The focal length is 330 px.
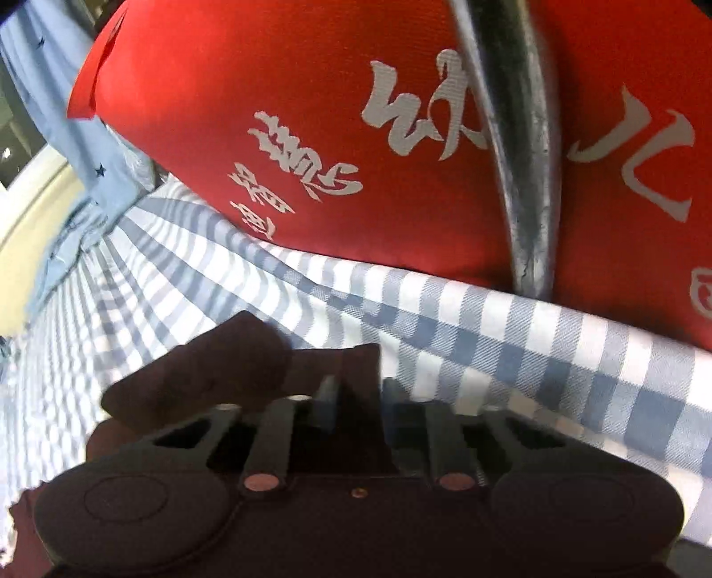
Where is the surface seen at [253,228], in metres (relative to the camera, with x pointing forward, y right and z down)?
(0.217, -0.074, -0.054)

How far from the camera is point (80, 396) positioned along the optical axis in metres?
0.258

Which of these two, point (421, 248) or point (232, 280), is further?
point (232, 280)

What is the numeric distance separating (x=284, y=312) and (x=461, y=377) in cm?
11.0

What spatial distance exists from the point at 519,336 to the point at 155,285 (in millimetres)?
334

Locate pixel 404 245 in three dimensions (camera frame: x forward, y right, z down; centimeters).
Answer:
(15.0, 2.0, -2.8)

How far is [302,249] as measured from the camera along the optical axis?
20.8 cm

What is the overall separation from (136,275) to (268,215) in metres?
0.271

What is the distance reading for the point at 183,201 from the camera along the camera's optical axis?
0.341m

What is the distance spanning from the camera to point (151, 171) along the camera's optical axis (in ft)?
2.045

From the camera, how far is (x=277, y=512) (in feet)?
0.155

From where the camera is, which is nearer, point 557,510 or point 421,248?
point 557,510

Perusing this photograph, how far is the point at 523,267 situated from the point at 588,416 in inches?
2.61

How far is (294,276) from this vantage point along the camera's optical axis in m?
0.197

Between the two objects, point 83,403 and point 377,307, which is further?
point 83,403

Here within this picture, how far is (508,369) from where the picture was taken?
12.8cm

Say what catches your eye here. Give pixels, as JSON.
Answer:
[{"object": "red bag", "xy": [266, 89]}]

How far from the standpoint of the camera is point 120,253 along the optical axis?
16.57 inches
